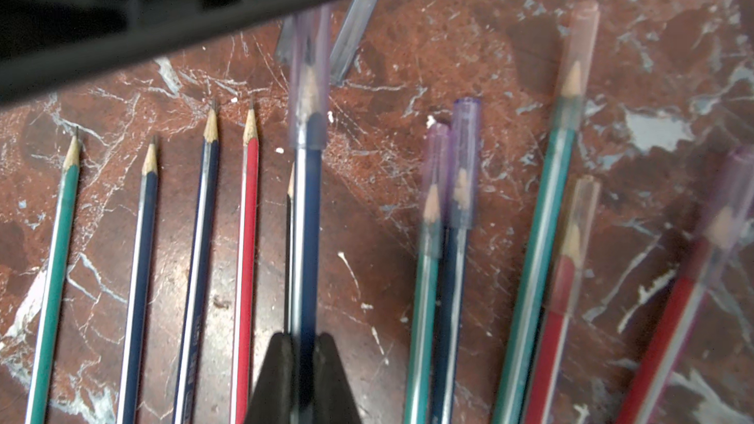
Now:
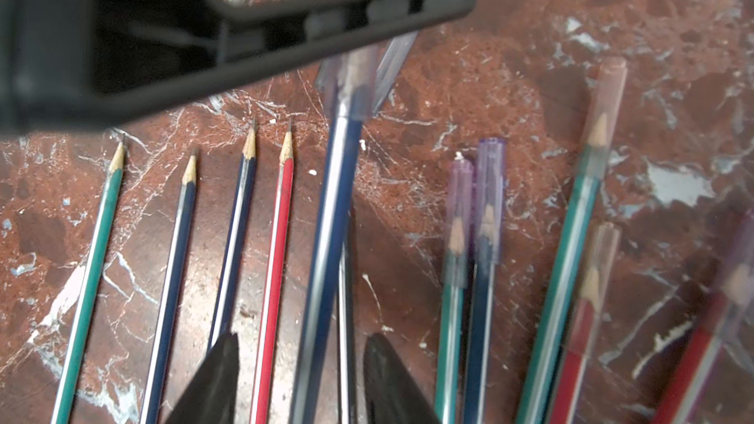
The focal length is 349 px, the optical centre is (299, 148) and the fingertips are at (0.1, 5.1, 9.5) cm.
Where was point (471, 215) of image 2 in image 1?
[447, 181]
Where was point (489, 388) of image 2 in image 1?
[472, 357]
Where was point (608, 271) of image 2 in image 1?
[589, 226]
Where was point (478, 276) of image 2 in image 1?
[450, 244]
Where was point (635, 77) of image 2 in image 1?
[609, 21]
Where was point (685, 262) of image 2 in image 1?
[666, 210]
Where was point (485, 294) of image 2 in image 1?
[455, 262]
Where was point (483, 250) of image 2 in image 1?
[453, 215]
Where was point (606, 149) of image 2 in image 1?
[580, 99]
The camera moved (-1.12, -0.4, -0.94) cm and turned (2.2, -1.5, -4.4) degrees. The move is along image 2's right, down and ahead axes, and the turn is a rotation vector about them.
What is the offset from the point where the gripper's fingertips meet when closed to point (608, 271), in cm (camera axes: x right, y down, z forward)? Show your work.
Same point in image 1: (589, 226)
Lens distortion: small
With the camera's turn undone = (589, 226) rotated by (-2.2, 1.5, 4.4) degrees = (600, 265)
Disparity in x = 600 − 608 = -8 px, too small to triangulate
Estimated depth ≈ 12.7 cm
Right of the camera ≈ 11.3 cm
Down from the camera ≈ 4.2 cm
From the fingertips = (right, down, depth) − fingertips = (11.3, 4.2, 12.7) − (0.1, 5.1, 9.5) = (11.2, -0.9, 3.2) cm
If I closed now, would that point be between the fingertips? no
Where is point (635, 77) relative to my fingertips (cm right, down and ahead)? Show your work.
Same point in image 1: (609, 21)
Lens distortion: small, but non-square pixels can throw off triangulation
Estimated depth ≈ 14.3 cm
Right of the camera ≈ 13.8 cm
Down from the camera ≈ -2.7 cm
From the fingertips = (right, down, depth) − fingertips = (13.8, -2.7, 14.3) − (0.1, 5.1, 9.5) = (13.7, -7.8, 4.8) cm
If I closed now, would that point be between the fingertips? no
